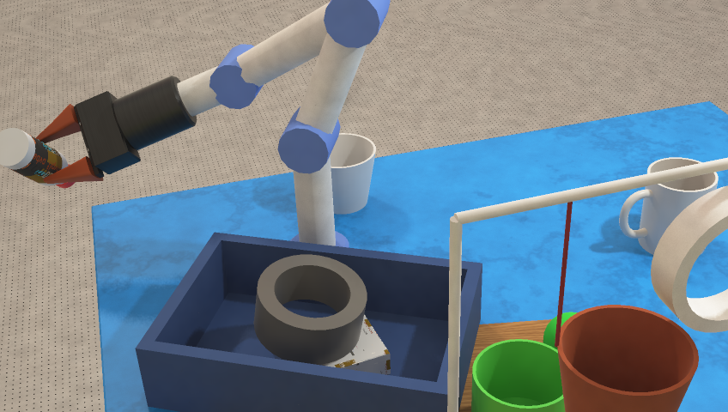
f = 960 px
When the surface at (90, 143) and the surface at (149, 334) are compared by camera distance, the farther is the surface at (90, 143).
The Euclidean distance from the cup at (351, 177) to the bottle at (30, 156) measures 37.7 centimeters.
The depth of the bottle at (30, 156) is 106.7 centimeters.
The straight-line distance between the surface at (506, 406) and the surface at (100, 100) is 59.2 centimeters.
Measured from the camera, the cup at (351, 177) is 118.9 centimeters away.
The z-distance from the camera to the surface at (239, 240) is 105.2 centimeters.
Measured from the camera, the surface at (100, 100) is 111.0 centimeters away.
